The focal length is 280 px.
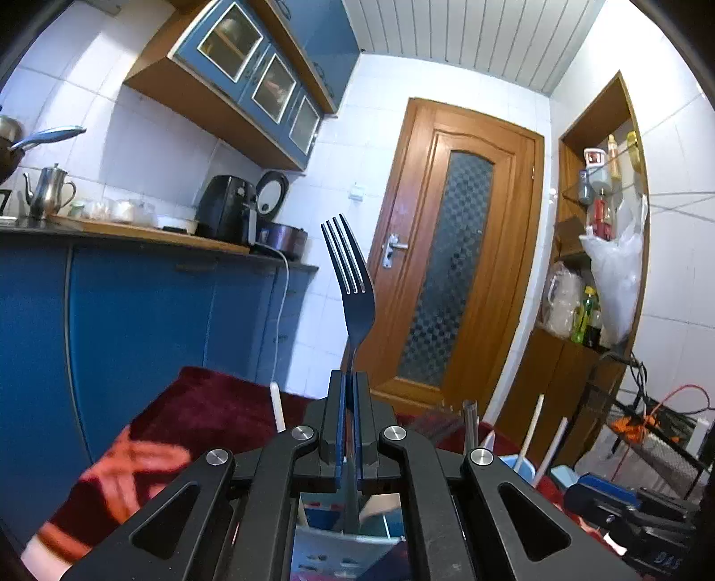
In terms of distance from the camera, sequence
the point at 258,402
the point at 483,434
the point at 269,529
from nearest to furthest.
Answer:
the point at 269,529 → the point at 258,402 → the point at 483,434

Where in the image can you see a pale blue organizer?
[339, 549]

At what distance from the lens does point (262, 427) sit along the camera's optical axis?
1.058ft

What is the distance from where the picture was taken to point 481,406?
1.34 metres

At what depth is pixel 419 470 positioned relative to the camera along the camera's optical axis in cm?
6.3

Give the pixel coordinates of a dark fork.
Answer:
(352,286)

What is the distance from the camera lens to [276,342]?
1.30m

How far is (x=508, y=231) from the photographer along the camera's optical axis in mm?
1263

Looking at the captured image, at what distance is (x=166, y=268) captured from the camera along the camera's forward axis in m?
0.54

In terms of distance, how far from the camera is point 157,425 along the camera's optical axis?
9.54 inches

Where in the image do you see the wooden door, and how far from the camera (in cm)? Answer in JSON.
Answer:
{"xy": [452, 267], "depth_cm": 134.5}

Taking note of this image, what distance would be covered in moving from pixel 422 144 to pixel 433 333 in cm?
104.4

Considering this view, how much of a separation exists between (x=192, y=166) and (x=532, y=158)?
5.928 ft

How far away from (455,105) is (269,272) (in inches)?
56.70

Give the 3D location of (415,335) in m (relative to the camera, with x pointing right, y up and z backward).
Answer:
(0.332, -0.157, -1.408)

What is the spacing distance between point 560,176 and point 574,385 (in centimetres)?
110.5

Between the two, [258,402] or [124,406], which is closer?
[258,402]

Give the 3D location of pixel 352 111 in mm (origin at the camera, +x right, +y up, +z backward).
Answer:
(7, 1195, -1392)

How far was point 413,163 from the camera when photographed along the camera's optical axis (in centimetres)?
132.5

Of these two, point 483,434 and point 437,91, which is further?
point 437,91
